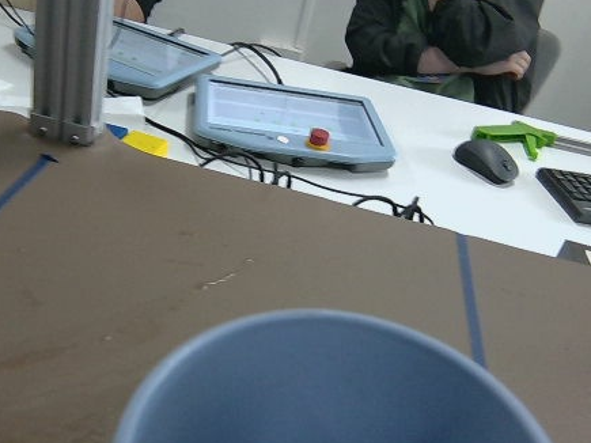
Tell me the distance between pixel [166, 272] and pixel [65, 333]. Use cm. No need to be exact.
It's about 10 centimeters.
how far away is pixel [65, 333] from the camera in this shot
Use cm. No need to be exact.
It's about 41 centimeters away.
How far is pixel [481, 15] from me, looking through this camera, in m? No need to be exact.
It's about 1.31 meters away.
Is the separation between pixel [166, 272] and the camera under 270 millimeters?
no
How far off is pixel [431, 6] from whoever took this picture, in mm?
Roughly 1401 millimeters from the viewpoint.
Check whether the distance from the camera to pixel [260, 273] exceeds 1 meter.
no
